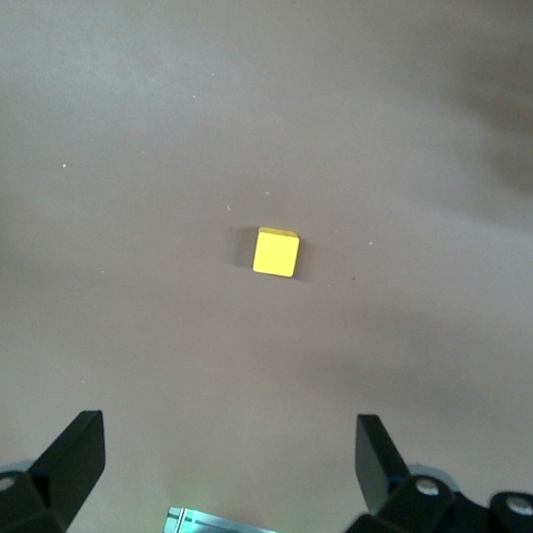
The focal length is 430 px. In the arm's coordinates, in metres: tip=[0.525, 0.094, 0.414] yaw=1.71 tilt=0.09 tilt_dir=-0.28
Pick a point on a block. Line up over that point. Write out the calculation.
Block: at (278, 251)
Going straight down, the gripper lands at: (262, 256)
Gap right in the picture ≈ 0.020 m
Gap up in the picture ≈ 0.006 m
Picture right, in the arm's axes = (cos(yaw), sin(yaw)) = (cos(1.71), sin(1.71)) = (-0.139, 0.990)
Picture up, in the arm's axes = (-sin(yaw), cos(yaw)) = (-0.990, -0.139)
Move = gap right · picture right + gap up · picture up = 0.020 · (-0.139, 0.990) + 0.006 · (-0.990, -0.139) = (-0.009, 0.019) m
New position = tip + move = (0.525, 0.094) + (-0.009, 0.019) = (0.516, 0.113) m
Length of the move = √((-0.009)² + 0.019²) = 0.021 m
Lined up before moving (within 0.02 m)? 0.021 ≥ 0.02, so no
